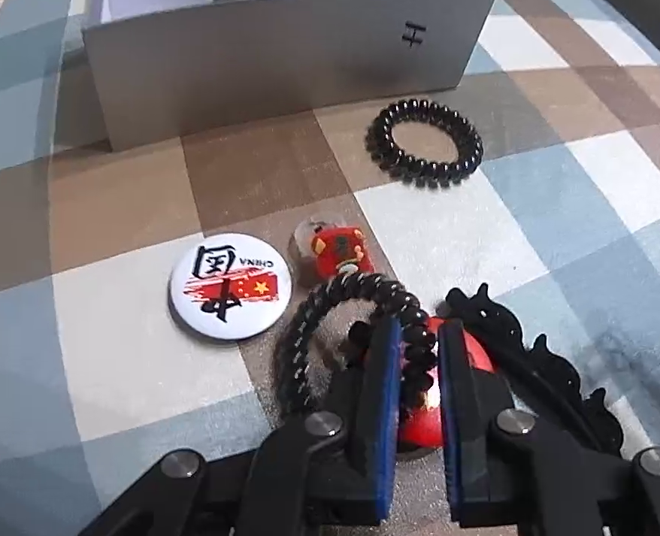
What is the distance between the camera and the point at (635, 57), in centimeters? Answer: Looks like 29.8 centimeters.
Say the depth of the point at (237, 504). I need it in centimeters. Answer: Roughly 7.1 centimeters.
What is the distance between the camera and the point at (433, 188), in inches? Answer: Roughly 7.8 inches from the viewpoint.
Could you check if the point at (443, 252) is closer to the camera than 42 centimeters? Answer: Yep
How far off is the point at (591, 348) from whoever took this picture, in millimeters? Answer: That's 167 millimeters.
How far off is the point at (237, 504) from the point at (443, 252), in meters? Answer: Approximately 0.135 meters.
